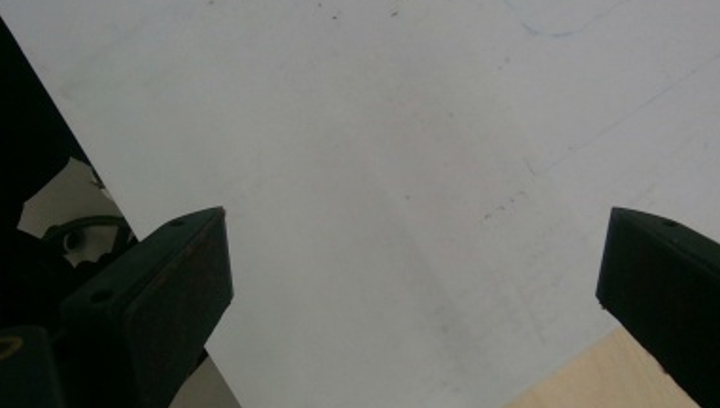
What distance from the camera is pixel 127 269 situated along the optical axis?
0.224ft

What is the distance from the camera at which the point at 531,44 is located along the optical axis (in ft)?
0.945

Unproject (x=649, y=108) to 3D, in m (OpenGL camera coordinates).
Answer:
(0.212, 0.070, -0.290)

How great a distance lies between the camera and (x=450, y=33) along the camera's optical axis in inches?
11.25

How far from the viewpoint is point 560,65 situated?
11.36 inches

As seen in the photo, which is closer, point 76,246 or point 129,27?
point 129,27

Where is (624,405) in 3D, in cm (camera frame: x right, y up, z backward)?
(20.0, -15.2, -30.2)

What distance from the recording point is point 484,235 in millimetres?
282

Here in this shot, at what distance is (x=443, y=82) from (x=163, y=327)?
257 mm

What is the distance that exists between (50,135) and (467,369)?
19.83 inches

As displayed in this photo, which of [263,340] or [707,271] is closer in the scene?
[707,271]

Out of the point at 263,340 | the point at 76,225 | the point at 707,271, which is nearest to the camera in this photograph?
the point at 707,271

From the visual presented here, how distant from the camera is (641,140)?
0.949 feet

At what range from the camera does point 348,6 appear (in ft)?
0.929

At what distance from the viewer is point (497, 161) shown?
0.284m

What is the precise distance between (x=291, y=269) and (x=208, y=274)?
194 millimetres

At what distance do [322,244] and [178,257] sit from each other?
205 mm

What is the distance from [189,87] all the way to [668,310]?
0.283 metres

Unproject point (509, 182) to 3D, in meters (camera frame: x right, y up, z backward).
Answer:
(0.105, 0.015, -0.284)

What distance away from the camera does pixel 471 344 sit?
27.9cm

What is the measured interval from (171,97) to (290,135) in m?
0.083

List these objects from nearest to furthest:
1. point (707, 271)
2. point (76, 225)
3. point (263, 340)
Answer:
point (707, 271), point (263, 340), point (76, 225)

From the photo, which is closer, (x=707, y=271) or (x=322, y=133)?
(x=707, y=271)
